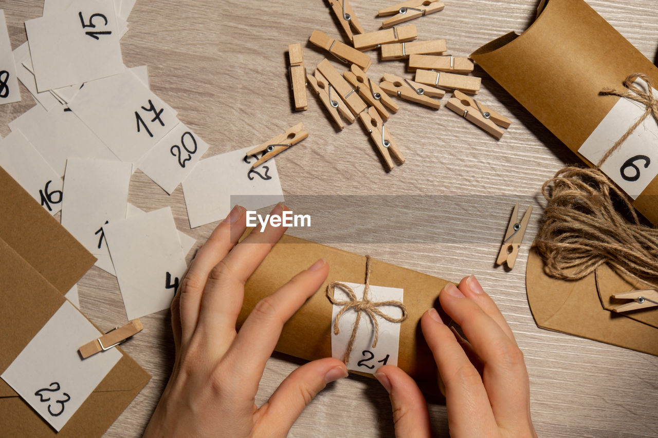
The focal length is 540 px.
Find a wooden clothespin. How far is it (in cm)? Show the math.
Location: (449, 81)
Edges: (416, 75), (479, 86)
Span in pixels = sqrt((479 - 416)^2 + (86 - 75)^2) = 64 px
Physical span ≈ 3.5 cm
Distance from the camera = focal length * physical span / span in pixels = 540 * 3.5 / 64 = 29.5 cm
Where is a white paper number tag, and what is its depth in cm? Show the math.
Location: (366, 330)
Edges: (364, 372), (370, 285)
Span in pixels = sqrt((370 - 364)^2 + (372 - 285)^2) = 87 px
Physical span ≈ 4.2 cm
Distance from the camera = focal length * physical span / span in pixels = 540 * 4.2 / 87 = 26.1 cm
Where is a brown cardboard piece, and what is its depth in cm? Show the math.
Location: (319, 306)
Edges: (252, 275), (418, 324)
Span in pixels = sqrt((418 - 252)^2 + (324 - 275)^2) = 173 px
Physical span ≈ 8.3 cm
Distance from the camera = focal length * physical span / span in pixels = 540 * 8.3 / 173 = 25.9 cm
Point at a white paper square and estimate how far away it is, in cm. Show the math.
Location: (146, 261)
Edges: (145, 213), (148, 313)
Span in pixels = sqrt((148 - 145)^2 + (313 - 213)^2) = 100 px
Physical span ≈ 5.5 cm
Distance from the camera = focal length * physical span / span in pixels = 540 * 5.5 / 100 = 29.7 cm
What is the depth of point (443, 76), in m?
0.295
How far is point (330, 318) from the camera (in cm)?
25.5
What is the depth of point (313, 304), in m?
0.256
